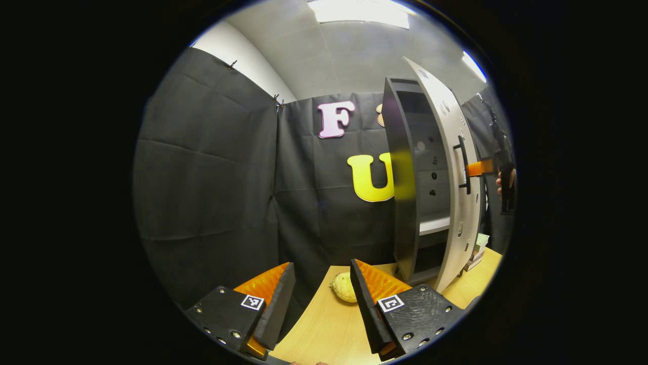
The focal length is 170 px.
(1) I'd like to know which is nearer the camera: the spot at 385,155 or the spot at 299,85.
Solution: spot at 385,155
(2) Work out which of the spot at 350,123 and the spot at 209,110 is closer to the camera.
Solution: spot at 209,110
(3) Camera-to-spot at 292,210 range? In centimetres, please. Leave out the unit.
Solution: 112
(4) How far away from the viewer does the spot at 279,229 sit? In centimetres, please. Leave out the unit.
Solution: 113
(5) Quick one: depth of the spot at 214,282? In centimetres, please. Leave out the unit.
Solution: 56
